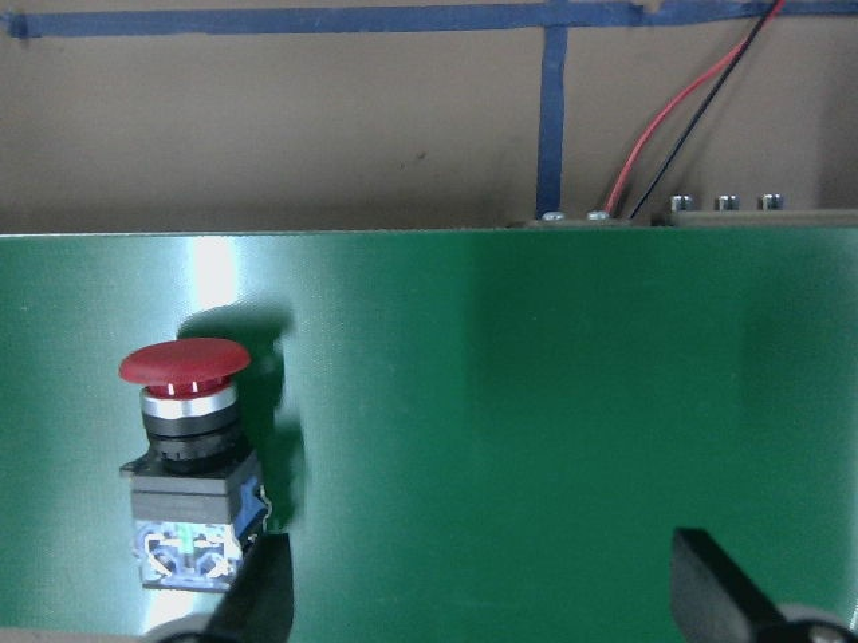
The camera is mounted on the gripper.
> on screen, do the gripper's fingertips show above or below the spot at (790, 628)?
above
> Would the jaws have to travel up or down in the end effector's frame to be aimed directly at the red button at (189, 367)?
up
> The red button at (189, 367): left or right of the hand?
left
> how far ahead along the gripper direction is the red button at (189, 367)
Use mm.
43 mm
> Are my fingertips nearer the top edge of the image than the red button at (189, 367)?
no
